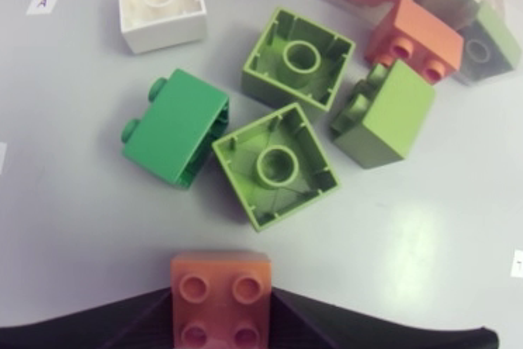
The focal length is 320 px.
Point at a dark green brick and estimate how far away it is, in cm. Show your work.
Location: (175, 128)
Edges: (148, 170), (205, 81)
Size in the image = √((205 − 148)² + (170 − 81)²) = 106 px
True size ≈ 3.1 cm
Distance from the camera = focal length × true size ÷ size in the image = 320 × 3.1 ÷ 106 = 9.4 cm
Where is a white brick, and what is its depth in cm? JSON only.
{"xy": [162, 6], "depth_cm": 10.0}
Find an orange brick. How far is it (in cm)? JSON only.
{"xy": [220, 301], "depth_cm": 9.3}
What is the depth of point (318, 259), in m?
0.12
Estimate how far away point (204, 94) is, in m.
0.09
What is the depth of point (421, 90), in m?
0.09
